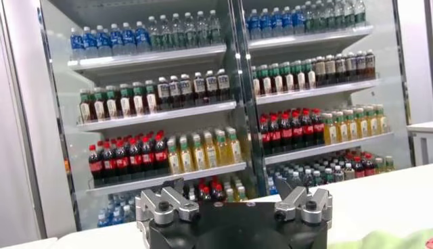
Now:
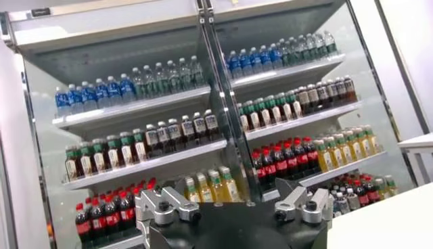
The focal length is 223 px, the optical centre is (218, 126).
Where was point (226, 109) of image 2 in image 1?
[239, 71]
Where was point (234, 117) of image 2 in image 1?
[247, 80]
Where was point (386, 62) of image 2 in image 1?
[417, 40]
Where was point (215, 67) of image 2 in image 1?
[234, 25]
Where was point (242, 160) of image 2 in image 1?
[249, 123]
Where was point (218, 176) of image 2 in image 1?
[224, 135]
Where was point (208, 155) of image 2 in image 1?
[216, 114]
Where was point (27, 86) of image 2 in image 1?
[43, 24]
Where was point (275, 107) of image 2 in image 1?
[289, 75]
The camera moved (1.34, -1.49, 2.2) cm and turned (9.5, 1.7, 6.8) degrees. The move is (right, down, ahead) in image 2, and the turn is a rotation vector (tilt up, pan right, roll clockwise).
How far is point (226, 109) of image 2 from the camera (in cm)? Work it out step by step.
Same point in image 1: (239, 71)
Lens distortion: small
Without the rotation = (239, 71) rotated by (-9.5, -1.7, -6.8) degrees = (228, 107)
Parallax in x = 228 - 226 = 2 px, too small to triangulate
Depth by eye ~ 120.3 cm
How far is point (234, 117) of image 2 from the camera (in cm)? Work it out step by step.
Same point in image 1: (247, 80)
Lens distortion: small
Without the rotation = (247, 80) rotated by (-9.5, -1.7, -6.8) degrees = (236, 115)
Parallax in x = 236 - 234 = 2 px, too small to triangulate
Depth by eye ~ 121.5 cm
